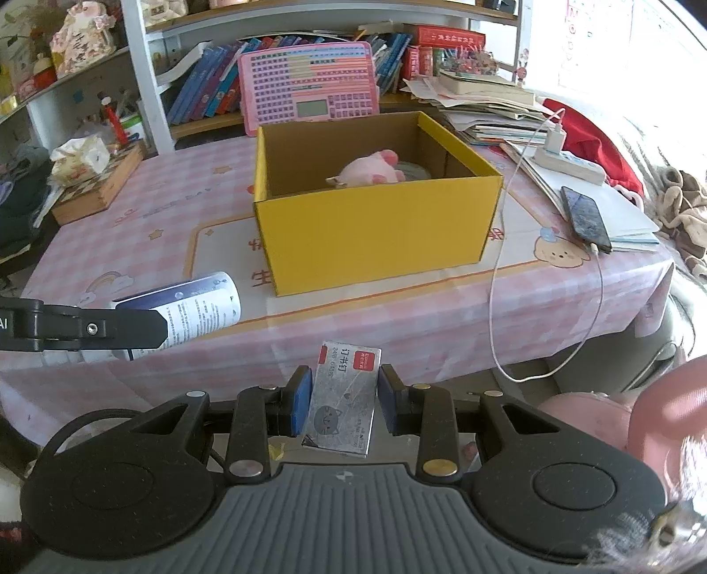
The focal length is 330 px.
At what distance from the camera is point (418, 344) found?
345 millimetres

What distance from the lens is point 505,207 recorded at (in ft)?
1.48

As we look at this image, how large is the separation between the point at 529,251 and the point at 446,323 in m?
0.17

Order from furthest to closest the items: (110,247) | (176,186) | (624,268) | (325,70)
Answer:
(325,70)
(176,186)
(110,247)
(624,268)

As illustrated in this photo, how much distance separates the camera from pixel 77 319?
101mm

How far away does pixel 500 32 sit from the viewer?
0.75 metres

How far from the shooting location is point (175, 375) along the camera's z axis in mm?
318

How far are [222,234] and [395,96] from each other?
0.62 meters

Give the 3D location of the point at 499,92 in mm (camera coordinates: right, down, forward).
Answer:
(359, -458, 580)

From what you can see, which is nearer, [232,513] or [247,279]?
[232,513]

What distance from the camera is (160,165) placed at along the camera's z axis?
625 millimetres

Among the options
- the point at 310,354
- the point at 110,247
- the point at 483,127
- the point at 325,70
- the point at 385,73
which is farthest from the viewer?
the point at 385,73

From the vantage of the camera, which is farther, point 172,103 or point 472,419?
point 172,103

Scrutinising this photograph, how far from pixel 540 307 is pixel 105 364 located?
1.660 ft

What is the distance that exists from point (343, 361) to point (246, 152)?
0.60 m

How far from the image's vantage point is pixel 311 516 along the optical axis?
1.68 inches

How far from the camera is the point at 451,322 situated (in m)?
0.33

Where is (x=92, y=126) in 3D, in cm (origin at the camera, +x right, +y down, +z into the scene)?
(-65.5, -44.1, 59.5)

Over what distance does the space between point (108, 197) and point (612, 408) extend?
109.2cm

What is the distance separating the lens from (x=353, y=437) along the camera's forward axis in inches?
4.94

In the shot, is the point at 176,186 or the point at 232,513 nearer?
the point at 232,513

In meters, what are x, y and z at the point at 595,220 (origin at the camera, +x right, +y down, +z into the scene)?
(0.407, -0.117, 0.403)

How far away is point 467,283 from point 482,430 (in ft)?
0.97
